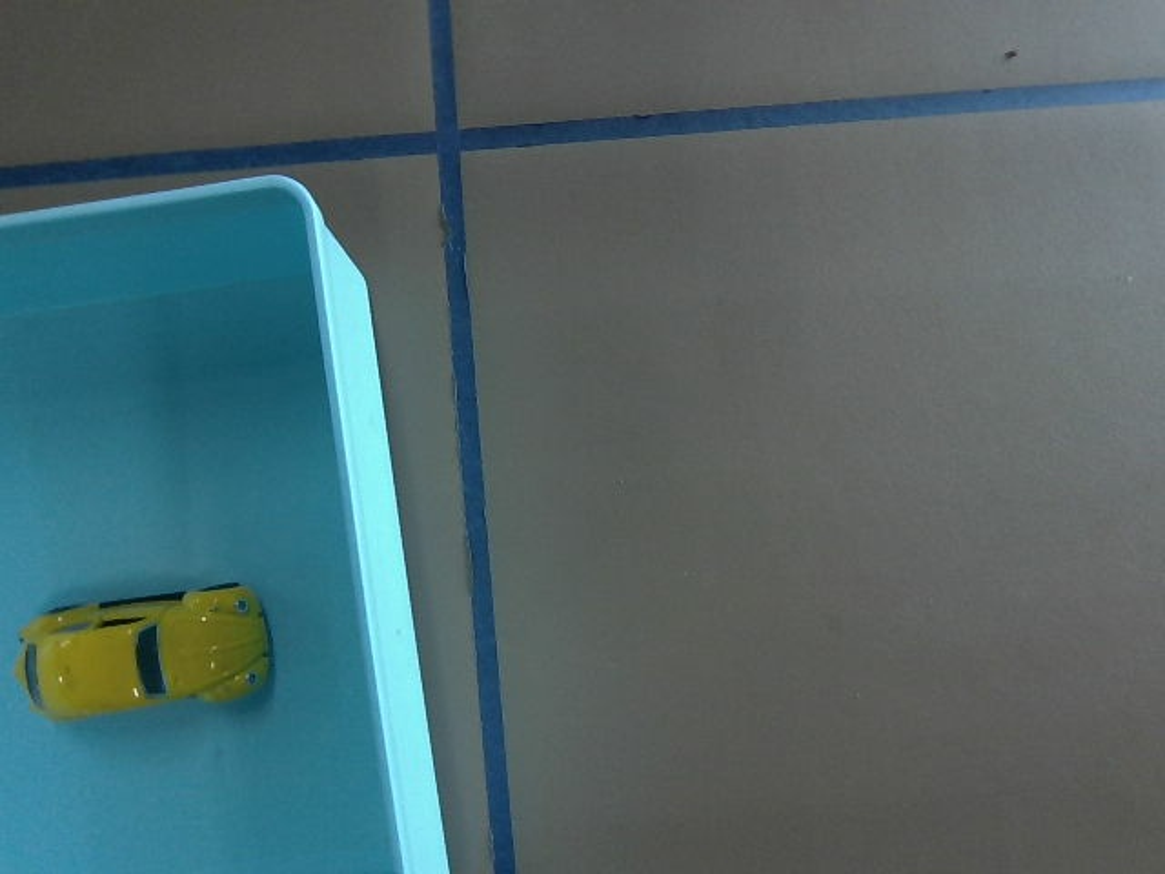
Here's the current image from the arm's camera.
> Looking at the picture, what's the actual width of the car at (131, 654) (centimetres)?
4.9 cm
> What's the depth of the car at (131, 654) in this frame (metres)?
0.350 m
